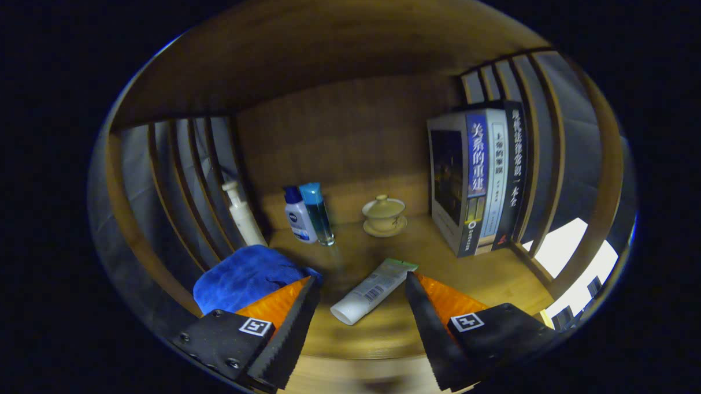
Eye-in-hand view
Find the white tube and give the pixel. [372, 291]
depth of the saucer
(in mm) Tell me briefly. Roughly 372 millimeters.
What's the camera's distance to point [368, 78]? (in mm) Tell me briefly. Somewhere near 334 millimeters.
What is the depth value of point [260, 218]? (in mm) Answer in a sentence. That's 491 millimeters.
Can you see a pump bottle? (Y/N) Y
